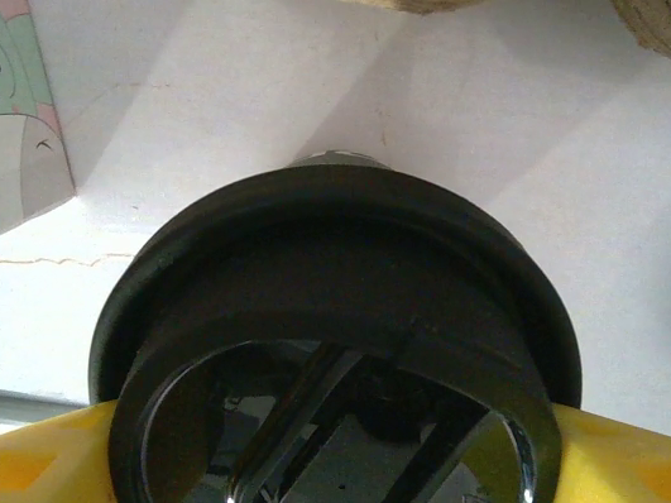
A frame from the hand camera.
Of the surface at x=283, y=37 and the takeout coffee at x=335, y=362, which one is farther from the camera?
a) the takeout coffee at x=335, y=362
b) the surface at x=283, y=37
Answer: b
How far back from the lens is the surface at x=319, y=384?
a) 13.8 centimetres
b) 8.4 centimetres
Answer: b
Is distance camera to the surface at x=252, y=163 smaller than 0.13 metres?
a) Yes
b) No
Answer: b
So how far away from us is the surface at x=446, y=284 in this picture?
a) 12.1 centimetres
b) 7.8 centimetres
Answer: b
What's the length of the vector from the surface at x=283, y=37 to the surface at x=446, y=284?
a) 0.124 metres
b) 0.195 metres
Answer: a
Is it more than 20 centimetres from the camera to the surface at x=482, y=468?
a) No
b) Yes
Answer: a
